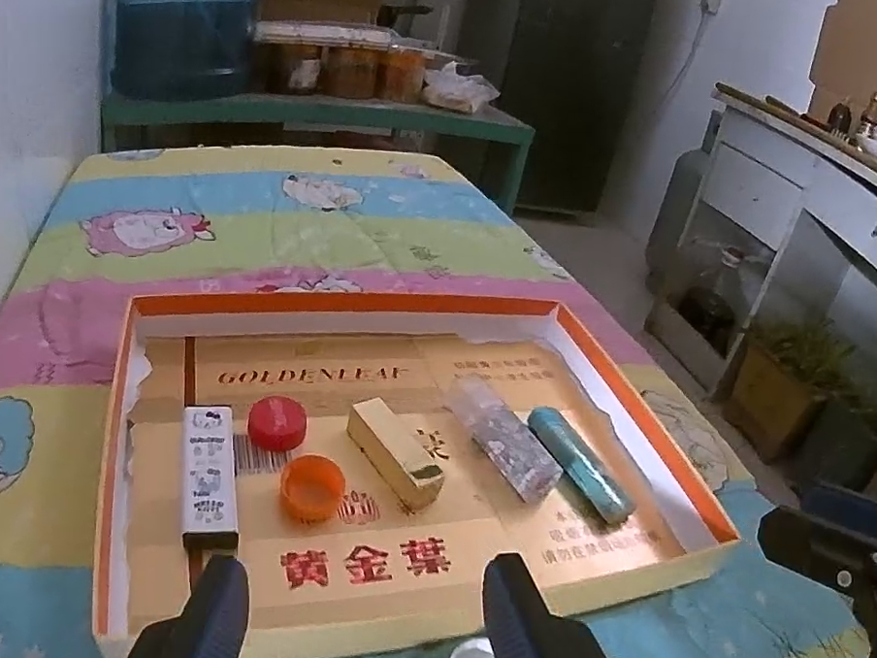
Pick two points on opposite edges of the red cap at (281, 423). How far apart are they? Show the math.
Physical size ≈ 3.0 cm
Edges: (247, 423), (307, 423)
Apparent size = 307 − 247 = 60 px
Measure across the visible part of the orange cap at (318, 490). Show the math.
Physical size ≈ 3.0 cm
Edges: (281, 475), (339, 500)
Apparent size = √((339 − 281)² + (500 − 475)²) = 63 px
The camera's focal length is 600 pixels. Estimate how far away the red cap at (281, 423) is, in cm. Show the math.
Distance = focal length × physical size / apparent size = 600 × 3.0 / 60 = 30.0 cm
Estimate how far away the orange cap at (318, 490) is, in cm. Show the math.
Distance = focal length × physical size / apparent size = 600 × 3.0 / 63 = 28.6 cm
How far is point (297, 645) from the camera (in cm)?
20.4
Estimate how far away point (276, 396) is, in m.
0.31
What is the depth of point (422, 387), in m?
0.36
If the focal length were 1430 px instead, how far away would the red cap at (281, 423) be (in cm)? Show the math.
Distance = focal length × physical size / apparent size = 1430 × 3.0 / 60 = 71.5 cm
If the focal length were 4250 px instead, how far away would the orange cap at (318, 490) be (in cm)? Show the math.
Distance = focal length × physical size / apparent size = 4250 × 3.0 / 63 = 202.4 cm
